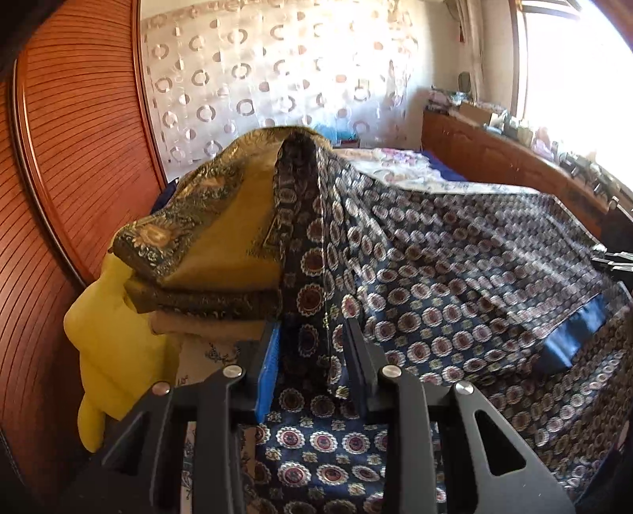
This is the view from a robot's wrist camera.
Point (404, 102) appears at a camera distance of 166.9 centimeters.
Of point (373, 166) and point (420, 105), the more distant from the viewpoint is point (420, 105).
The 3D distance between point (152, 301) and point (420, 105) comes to 238.6 centimeters.
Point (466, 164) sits 147.2 centimeters from the camera.
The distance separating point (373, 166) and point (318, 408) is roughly 116.4 centimeters.
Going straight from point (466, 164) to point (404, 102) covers 77.0 centimeters.
